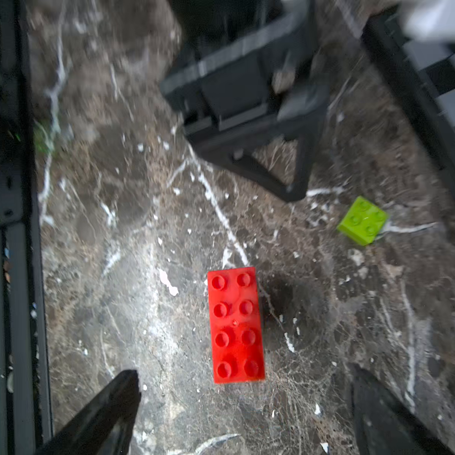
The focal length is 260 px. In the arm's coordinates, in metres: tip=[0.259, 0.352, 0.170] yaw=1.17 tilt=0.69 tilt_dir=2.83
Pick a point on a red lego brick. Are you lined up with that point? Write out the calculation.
Red lego brick: at (235, 323)
Where the gripper would land if lowered straight down: (249, 348)
Gap right in the picture ≈ -0.009 m
Gap up in the picture ≈ 0.013 m
Picture right, in the arm's axes = (cos(yaw), sin(yaw)) = (cos(1.17), sin(1.17)) = (0.390, 0.921)
Picture up, in the arm's axes = (-sin(yaw), cos(yaw)) = (-0.921, 0.390)
Move = gap right × picture right + gap up × picture up = -0.009 × (0.390, 0.921) + 0.013 × (-0.921, 0.390) = (-0.015, -0.003) m
Target = tip + move = (0.259, 0.352) + (-0.015, -0.003) = (0.244, 0.349) m
Length of the move = √((-0.015)² + (-0.003)²) = 0.015 m
Lined up (within 0.02 m)? 0.015 < 0.02, so yes
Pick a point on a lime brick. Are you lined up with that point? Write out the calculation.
Lime brick: at (364, 220)
Where the gripper would land if lowered straight down: (249, 348)
Gap right in the picture ≈ 0.105 m
Gap up in the picture ≈ 0.094 m
Picture right, in the arm's axes = (cos(yaw), sin(yaw)) = (cos(1.17), sin(1.17)) = (0.390, 0.921)
Picture up, in the arm's axes = (-sin(yaw), cos(yaw)) = (-0.921, 0.390)
Move = gap right × picture right + gap up × picture up = 0.105 × (0.390, 0.921) + 0.094 × (-0.921, 0.390) = (-0.046, 0.133) m
Target = tip + move = (0.259, 0.352) + (-0.046, 0.133) = (0.213, 0.485) m
Length of the move = √((-0.046)² + 0.133²) = 0.141 m
Lined up (within 0.02 m)? 0.141 ≥ 0.02, so no
